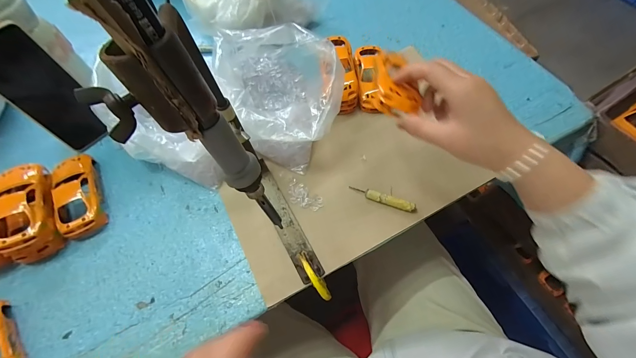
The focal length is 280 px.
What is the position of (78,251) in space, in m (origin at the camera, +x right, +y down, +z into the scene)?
(-0.314, 0.095, 0.371)

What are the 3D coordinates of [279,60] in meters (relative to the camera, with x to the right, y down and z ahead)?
(-0.067, -0.207, 0.494)

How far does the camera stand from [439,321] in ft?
1.384

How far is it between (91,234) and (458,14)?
728 mm

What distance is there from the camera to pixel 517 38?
4.467 feet

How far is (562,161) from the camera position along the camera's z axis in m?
0.255

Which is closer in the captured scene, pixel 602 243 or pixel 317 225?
pixel 602 243

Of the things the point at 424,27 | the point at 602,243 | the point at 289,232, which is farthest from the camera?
the point at 424,27

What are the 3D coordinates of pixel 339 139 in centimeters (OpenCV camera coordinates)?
(3.2, -5.9, 42.7)

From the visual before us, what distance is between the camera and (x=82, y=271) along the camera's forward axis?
1.167 feet

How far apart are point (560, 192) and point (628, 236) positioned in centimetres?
5.5

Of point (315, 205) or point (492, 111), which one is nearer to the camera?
point (492, 111)

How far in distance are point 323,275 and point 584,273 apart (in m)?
0.251

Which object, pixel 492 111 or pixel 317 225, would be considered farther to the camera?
pixel 317 225

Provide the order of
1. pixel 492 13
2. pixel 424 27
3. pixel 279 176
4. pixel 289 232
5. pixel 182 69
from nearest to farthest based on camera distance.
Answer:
1. pixel 182 69
2. pixel 289 232
3. pixel 279 176
4. pixel 424 27
5. pixel 492 13

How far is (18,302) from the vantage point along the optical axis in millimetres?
342

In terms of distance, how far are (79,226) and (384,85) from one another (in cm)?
41.6

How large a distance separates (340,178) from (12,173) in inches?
17.62

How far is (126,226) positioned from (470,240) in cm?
74.4

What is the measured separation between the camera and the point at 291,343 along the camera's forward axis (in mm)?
452

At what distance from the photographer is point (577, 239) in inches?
10.01

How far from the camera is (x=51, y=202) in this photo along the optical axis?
373mm

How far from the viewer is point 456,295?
45.0 centimetres
